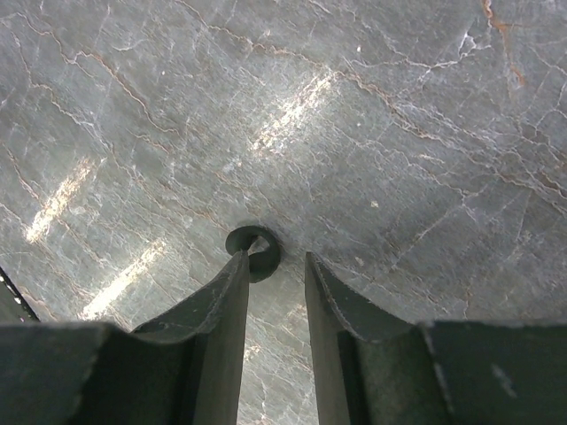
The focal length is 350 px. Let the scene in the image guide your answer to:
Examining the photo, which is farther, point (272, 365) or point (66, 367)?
point (272, 365)

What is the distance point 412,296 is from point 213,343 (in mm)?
107

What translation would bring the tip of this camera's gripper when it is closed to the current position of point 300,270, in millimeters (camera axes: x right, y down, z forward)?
(11, 6, 14)

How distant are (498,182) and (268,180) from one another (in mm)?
93

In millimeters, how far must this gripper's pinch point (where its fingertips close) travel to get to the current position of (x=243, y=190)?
39

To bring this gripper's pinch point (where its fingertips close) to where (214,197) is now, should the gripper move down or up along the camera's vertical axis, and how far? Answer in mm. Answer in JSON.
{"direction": "up", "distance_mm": 29}

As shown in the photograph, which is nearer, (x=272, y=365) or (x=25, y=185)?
(x=272, y=365)

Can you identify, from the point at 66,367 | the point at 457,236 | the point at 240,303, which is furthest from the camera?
the point at 457,236

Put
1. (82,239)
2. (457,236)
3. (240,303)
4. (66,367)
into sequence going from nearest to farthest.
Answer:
(66,367) → (240,303) → (457,236) → (82,239)

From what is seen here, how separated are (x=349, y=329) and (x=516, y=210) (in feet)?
0.328

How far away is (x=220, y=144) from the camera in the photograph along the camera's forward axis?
0.164 m

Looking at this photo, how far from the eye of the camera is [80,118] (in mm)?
186

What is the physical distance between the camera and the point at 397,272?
14.9 cm

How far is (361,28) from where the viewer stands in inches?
5.33

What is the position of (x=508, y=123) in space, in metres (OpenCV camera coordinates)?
(0.083, -0.033, 0.126)

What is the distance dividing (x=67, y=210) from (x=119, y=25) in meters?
0.107

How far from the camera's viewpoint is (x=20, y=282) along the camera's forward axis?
226 mm

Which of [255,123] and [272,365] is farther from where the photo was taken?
[272,365]

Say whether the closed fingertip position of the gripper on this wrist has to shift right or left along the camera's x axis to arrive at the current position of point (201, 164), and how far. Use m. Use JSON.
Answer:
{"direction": "left", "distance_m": 0.037}

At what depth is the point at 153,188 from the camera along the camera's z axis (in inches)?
7.07

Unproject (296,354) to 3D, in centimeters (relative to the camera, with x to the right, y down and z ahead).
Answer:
(0.7, 7.0, 17.2)

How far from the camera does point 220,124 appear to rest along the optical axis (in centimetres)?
16.2

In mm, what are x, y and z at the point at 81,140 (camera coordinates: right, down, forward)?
(-110, -40, 189)

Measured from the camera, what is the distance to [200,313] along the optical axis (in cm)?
8.4

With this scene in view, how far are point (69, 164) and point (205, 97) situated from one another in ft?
0.310

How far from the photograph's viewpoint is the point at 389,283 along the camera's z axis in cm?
15.1

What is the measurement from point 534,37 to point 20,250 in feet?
0.945
